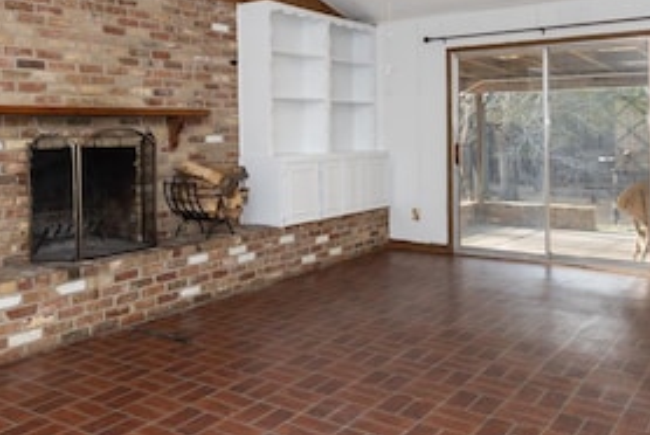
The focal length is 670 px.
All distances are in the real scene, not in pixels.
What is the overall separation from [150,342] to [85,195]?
1142 millimetres

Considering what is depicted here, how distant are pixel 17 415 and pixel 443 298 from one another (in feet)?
10.4

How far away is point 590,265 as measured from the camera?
20.9ft

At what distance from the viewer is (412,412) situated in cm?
326

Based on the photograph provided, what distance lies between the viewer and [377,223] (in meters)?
7.21

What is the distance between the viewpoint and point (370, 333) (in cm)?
441

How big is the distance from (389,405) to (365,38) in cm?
472

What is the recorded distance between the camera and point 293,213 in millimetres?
5772

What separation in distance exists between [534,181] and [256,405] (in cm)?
429

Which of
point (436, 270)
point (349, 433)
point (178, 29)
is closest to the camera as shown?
point (349, 433)

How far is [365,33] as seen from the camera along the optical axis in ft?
23.2

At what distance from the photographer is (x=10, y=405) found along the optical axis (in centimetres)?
325

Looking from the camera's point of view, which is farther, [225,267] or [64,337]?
[225,267]

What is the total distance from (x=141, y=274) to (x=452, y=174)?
3.61m

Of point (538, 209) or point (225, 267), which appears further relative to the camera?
point (538, 209)

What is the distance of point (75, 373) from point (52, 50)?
203 cm

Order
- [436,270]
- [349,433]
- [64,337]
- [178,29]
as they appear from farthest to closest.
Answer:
[436,270], [178,29], [64,337], [349,433]

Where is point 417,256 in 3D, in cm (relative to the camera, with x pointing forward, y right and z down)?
(695, 92, 35)

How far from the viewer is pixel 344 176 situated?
21.0 feet

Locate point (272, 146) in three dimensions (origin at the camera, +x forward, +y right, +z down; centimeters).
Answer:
(573, -47, -64)

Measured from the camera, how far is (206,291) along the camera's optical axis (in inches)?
199

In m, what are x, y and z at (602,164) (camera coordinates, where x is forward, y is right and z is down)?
(6.35, 2.55, -0.52)

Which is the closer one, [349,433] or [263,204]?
[349,433]
